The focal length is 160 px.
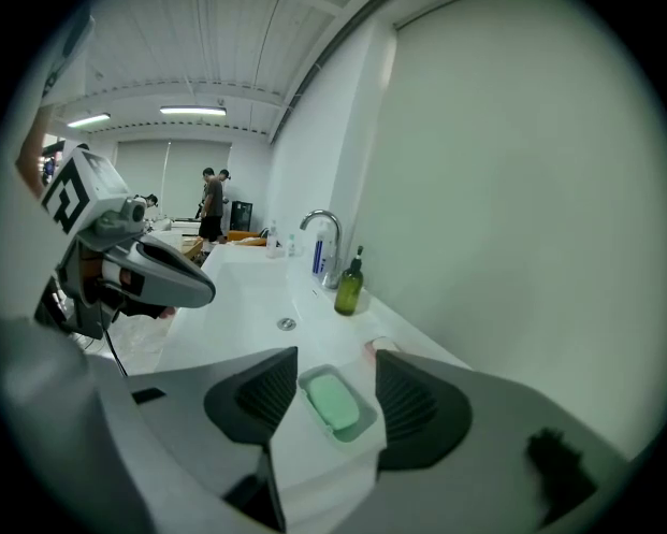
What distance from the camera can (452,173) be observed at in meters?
0.408

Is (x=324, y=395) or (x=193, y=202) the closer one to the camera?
(x=324, y=395)

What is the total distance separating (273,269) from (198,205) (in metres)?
4.182

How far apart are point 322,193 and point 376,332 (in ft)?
2.352

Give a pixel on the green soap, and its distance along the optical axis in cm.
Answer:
[332,402], 19.3 cm

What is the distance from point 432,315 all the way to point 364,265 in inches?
15.06

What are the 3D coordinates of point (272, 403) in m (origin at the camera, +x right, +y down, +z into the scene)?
(-0.031, 0.067, 0.063)

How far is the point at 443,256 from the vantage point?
17.90 inches

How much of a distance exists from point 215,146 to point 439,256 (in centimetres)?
501.8

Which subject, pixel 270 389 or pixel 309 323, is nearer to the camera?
pixel 270 389

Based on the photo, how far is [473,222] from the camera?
14.61 inches

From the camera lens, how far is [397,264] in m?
0.608

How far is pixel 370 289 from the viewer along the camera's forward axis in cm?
73.7

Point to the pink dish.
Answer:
[375,346]

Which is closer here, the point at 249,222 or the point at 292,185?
the point at 292,185

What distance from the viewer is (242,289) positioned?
66.1 cm

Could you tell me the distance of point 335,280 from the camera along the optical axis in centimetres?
55.9

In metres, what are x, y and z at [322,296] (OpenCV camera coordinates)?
(-0.035, 0.095, 0.521)

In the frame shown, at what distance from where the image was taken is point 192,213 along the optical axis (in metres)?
3.174
